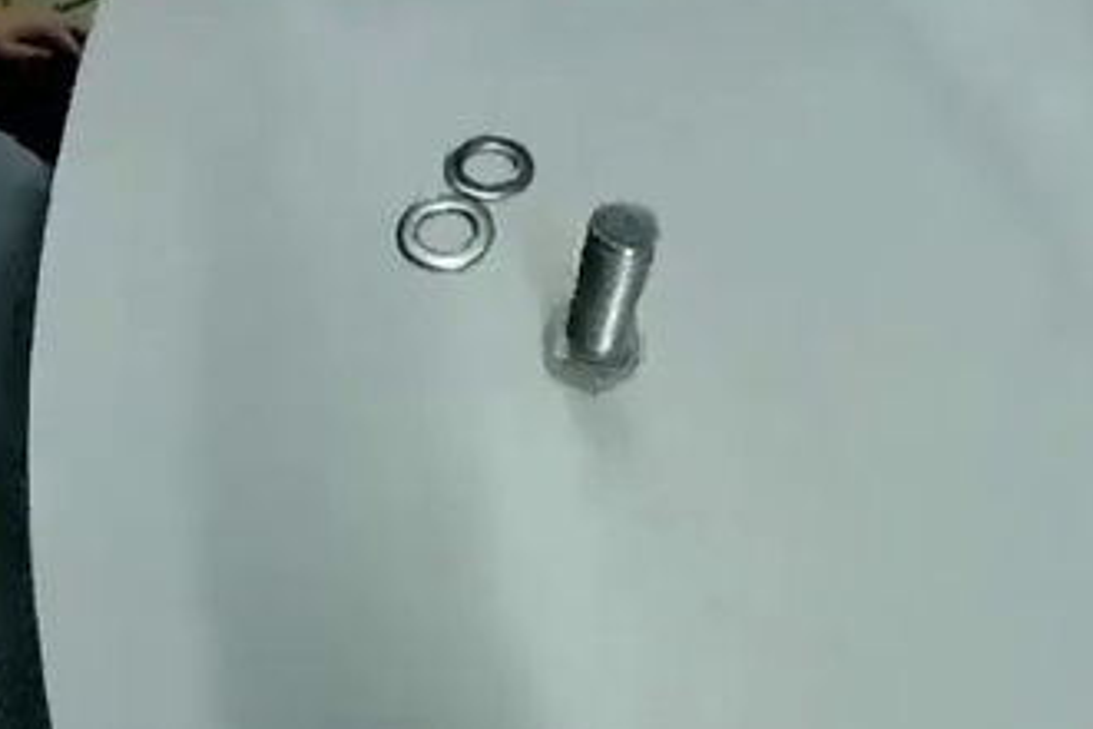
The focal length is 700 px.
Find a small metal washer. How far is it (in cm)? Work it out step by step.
Location: (448, 260)
Endpoints: (399, 235), (491, 235)
Size in the image = 491 - 399 = 92 px
True size ≈ 3.6 cm
Distance = focal length · true size / size in the image = 700 · 3.6 / 92 = 27.4 cm
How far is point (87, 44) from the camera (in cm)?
33.3
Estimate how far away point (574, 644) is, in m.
0.205
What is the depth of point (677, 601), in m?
0.209
